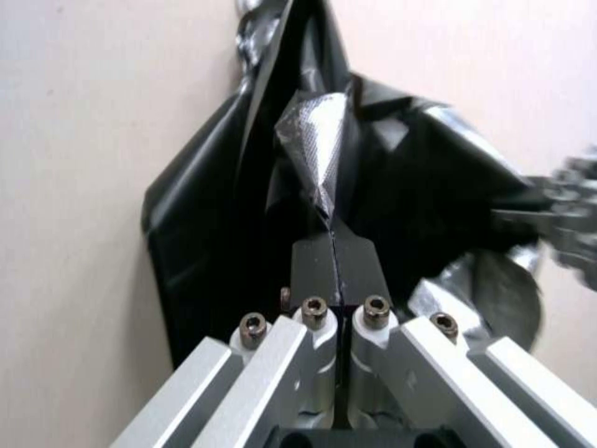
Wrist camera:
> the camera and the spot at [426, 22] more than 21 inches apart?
Nope.
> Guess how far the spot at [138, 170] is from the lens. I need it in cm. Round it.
Roughly 26 centimetres.
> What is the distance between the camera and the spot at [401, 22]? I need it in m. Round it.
Roughly 0.36 metres.
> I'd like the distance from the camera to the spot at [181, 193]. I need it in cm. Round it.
Roughly 21 centimetres.
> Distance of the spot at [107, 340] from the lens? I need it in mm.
Roughly 261 millimetres.
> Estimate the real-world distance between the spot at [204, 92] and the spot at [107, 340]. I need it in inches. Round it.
Roughly 7 inches.
